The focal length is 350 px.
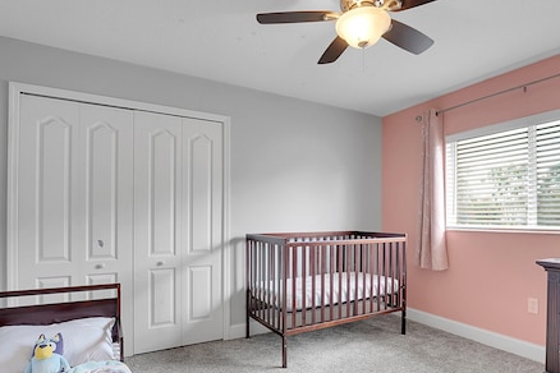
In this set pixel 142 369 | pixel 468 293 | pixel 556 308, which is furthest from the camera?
pixel 468 293

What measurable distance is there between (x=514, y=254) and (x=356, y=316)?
142 cm

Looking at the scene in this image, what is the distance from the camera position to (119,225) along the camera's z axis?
2.88m

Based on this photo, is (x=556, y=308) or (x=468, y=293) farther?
(x=468, y=293)

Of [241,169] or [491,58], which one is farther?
[241,169]

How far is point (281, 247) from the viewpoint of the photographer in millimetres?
2723

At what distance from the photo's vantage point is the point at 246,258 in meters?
3.32

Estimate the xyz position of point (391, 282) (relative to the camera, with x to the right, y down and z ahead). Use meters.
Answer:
(1.06, 0.91, 3.16)

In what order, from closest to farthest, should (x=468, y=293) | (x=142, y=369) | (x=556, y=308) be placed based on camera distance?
(x=556, y=308), (x=142, y=369), (x=468, y=293)

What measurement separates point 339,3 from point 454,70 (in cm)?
142

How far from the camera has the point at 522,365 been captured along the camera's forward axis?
2.40 meters

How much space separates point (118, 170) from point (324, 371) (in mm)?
2219

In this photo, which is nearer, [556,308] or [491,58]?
[556,308]

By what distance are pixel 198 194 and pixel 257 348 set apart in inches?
56.5

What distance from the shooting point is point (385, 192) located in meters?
4.16

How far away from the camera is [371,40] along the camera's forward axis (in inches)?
69.2

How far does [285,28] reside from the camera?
237cm

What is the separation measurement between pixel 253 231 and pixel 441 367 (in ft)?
6.46

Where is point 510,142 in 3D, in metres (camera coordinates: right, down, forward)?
(1.98, -0.37, 2.89)

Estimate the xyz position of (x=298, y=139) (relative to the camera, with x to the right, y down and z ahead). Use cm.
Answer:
(21, -47, 371)

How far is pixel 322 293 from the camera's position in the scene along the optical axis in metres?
2.78

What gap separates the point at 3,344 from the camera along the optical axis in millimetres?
1728

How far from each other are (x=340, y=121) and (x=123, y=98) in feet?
7.17
